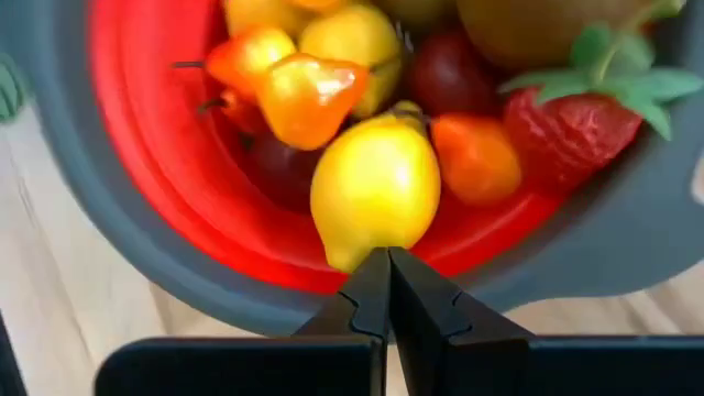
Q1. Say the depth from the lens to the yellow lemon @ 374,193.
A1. around 0.112 metres

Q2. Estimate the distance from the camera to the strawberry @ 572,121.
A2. around 0.096 metres

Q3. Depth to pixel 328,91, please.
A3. around 0.126 metres

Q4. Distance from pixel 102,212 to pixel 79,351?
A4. around 0.141 metres

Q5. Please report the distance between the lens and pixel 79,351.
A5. around 0.208 metres

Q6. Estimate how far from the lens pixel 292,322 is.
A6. around 0.119 metres

